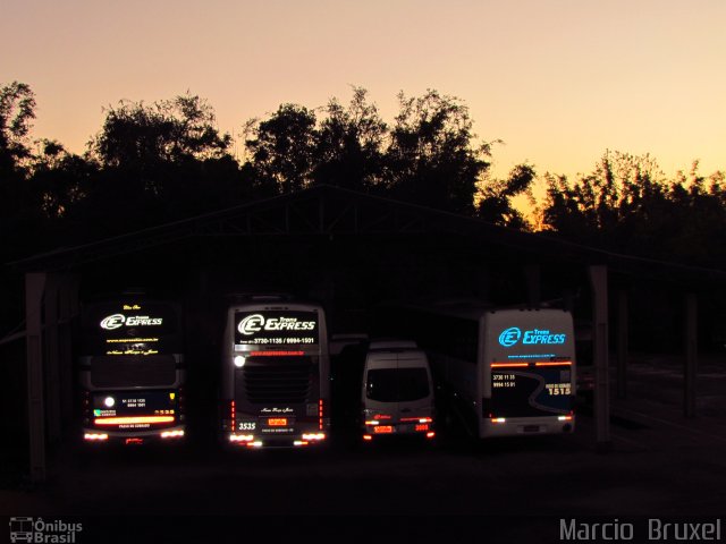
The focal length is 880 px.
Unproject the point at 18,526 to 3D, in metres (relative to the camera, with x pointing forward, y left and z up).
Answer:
(13.25, 5.20, -3.85)

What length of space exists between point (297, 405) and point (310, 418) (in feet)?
1.36

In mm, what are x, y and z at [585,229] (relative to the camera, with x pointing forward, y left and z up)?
(58188, -14791, 2823)

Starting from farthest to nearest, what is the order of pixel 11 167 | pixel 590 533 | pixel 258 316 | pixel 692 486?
1. pixel 11 167
2. pixel 258 316
3. pixel 692 486
4. pixel 590 533

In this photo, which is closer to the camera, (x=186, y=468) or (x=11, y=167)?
(x=186, y=468)

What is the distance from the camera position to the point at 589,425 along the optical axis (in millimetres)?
24469

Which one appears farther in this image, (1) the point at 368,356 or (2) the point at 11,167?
(2) the point at 11,167

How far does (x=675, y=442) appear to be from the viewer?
69.7 feet

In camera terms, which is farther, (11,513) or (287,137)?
(287,137)

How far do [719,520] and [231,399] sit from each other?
10.2 m

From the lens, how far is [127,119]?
49656 millimetres

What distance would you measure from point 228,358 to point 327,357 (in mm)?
2166

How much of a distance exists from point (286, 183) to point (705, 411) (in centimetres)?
2923

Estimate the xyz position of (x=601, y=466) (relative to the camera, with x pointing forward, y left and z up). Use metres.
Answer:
(18.38, -5.00, -4.08)

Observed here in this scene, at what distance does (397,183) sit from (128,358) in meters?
31.1

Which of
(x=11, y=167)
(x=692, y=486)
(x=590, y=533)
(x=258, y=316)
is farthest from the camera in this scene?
(x=11, y=167)

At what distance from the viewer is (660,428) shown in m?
23.5

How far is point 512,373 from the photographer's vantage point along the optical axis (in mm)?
19703

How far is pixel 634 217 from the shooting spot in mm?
62812

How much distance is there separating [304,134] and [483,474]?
36709 mm

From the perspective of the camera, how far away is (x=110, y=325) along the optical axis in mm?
19422

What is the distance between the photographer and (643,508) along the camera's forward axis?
14.4 meters

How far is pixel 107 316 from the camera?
63.7 feet
